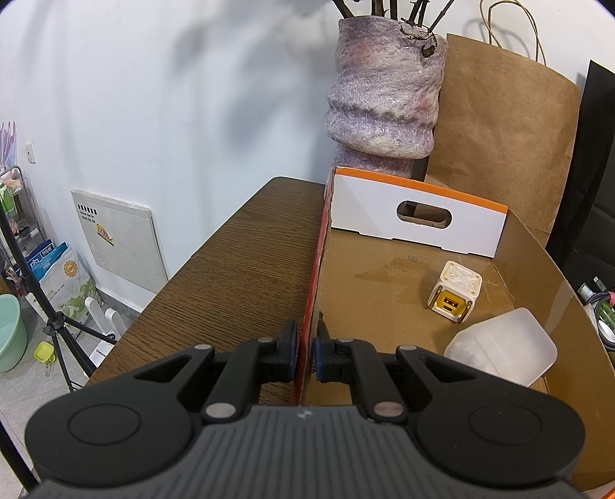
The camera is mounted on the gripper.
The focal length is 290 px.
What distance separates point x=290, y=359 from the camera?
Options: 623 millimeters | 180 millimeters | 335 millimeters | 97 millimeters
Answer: 97 millimeters
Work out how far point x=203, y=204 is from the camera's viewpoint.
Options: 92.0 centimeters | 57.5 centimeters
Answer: 57.5 centimeters
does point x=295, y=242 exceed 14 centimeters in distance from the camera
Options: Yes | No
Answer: Yes
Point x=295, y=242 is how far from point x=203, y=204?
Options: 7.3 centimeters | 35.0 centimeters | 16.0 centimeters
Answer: 35.0 centimeters
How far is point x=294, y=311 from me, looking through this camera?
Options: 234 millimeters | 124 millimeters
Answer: 234 millimeters
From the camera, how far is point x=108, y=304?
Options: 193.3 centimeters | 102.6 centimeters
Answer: 102.6 centimeters
